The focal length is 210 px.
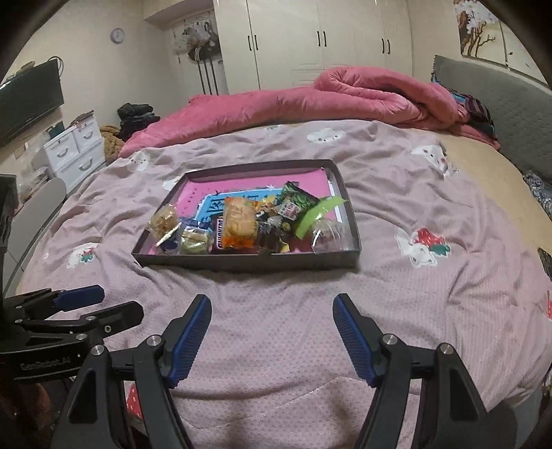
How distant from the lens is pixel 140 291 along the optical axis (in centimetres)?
23.7

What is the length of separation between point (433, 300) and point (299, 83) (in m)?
2.692

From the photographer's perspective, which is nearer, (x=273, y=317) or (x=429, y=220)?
(x=273, y=317)

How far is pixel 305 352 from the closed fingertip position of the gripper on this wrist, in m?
0.080

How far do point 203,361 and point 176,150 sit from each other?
1.817ft

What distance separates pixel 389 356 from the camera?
0.210ft

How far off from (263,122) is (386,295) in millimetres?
728

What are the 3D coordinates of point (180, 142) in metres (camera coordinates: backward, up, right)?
(-0.657, 0.361, -0.337)

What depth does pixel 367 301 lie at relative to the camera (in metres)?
0.196

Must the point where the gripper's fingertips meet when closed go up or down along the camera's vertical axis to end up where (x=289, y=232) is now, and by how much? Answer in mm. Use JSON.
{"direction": "up", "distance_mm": 47}

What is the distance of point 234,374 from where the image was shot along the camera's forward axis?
0.162m

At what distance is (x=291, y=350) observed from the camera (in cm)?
17.5

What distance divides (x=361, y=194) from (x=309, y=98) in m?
0.570

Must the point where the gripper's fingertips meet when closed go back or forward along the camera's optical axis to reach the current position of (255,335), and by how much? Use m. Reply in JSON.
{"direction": "forward", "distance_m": 0.065}

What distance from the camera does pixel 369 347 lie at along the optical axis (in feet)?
0.231

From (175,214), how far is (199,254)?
7.6cm

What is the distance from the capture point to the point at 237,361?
0.173 meters

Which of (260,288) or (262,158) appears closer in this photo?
(260,288)

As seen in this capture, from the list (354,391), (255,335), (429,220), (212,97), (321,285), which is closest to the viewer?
(354,391)

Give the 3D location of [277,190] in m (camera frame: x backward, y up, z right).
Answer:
(-0.363, 0.090, 0.007)

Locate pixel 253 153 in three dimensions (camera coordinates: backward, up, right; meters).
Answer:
(-0.461, 0.203, -0.048)

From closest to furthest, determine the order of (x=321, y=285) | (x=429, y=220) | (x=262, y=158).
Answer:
(x=321, y=285) < (x=429, y=220) < (x=262, y=158)

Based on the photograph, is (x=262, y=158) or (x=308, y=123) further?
(x=308, y=123)

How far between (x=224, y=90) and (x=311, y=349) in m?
3.464

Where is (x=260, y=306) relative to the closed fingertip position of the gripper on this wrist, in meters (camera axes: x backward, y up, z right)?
(-0.092, -0.033, -0.015)

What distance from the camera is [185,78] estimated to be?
7.814 feet

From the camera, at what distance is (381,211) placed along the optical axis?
0.291 m
